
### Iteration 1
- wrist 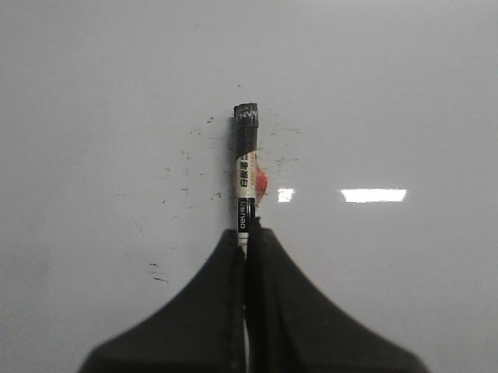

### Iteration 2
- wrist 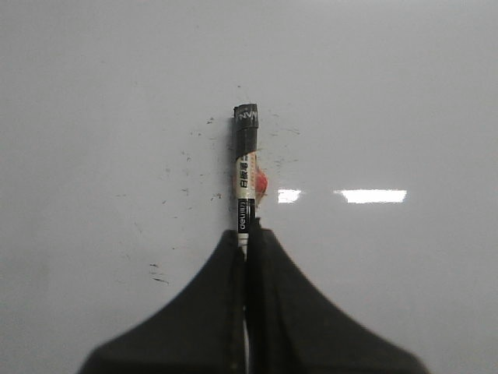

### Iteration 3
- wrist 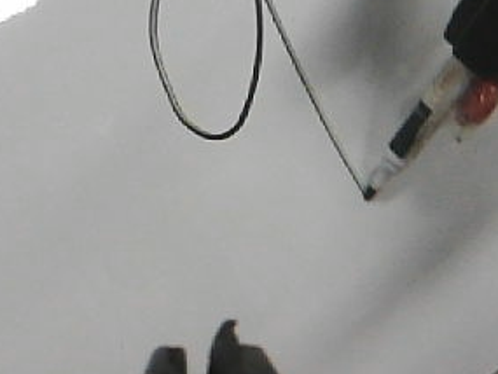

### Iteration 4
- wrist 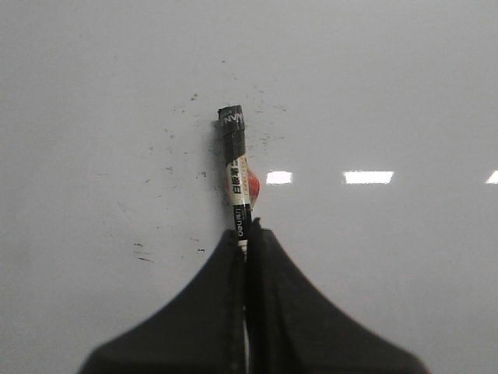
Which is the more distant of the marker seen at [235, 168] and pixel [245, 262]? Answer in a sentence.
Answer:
Of the marker seen at [235, 168] and pixel [245, 262], the one farther from the camera is the marker seen at [235, 168].
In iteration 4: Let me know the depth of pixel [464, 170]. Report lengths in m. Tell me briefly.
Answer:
The depth at pixel [464, 170] is 0.34 meters.
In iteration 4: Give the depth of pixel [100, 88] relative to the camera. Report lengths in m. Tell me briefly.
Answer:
The camera is separated from pixel [100, 88] by 0.34 meters.
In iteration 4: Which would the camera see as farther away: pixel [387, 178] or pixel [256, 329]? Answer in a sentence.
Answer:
Of the pair pixel [387, 178] and pixel [256, 329], the one farther out is pixel [387, 178].
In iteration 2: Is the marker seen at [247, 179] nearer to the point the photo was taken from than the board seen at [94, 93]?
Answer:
Yes.
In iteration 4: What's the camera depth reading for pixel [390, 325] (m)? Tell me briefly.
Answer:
The camera sees pixel [390, 325] at a depth of 0.33 meters.
